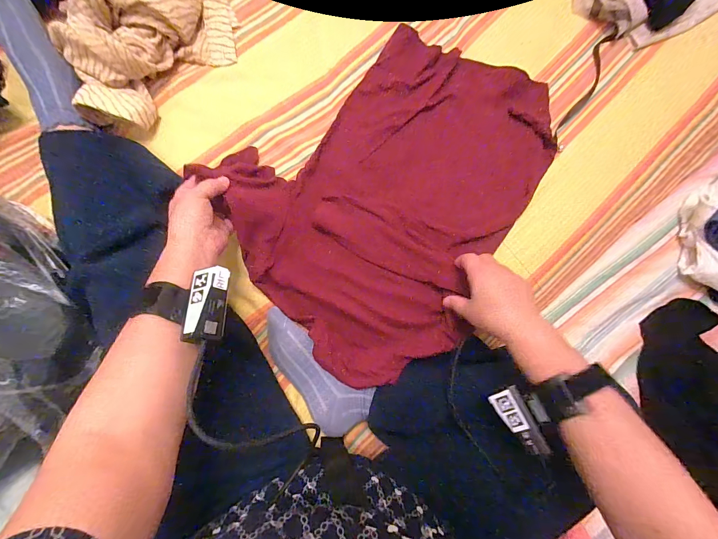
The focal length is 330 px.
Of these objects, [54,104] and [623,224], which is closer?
[54,104]

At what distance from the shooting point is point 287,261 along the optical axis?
0.47 meters

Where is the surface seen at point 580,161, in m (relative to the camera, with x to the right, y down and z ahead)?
(0.349, -0.170, 0.528)

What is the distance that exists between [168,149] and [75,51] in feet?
0.56

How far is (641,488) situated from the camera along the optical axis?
0.25m

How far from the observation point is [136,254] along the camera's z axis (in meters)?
0.42

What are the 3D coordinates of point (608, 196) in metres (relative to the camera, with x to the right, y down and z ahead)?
(0.393, -0.115, 0.528)

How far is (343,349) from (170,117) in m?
0.44

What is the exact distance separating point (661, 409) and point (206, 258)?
2.442 ft

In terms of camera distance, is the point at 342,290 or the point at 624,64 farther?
the point at 624,64

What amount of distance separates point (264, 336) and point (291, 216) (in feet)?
0.59

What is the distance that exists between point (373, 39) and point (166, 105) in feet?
1.11

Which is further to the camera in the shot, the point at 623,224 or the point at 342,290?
the point at 623,224

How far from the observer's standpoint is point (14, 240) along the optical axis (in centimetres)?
40.2

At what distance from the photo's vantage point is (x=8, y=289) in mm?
343

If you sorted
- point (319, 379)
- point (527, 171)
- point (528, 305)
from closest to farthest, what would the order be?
1. point (528, 305)
2. point (319, 379)
3. point (527, 171)

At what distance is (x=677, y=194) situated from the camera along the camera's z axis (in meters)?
0.55

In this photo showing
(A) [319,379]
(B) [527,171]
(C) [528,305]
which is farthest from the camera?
(B) [527,171]

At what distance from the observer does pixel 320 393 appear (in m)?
0.47

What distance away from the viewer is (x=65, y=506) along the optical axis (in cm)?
18.8

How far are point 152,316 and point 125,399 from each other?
0.08m

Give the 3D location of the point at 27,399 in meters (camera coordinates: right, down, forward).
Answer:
(-0.301, 0.118, 0.304)

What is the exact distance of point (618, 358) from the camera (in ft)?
1.72
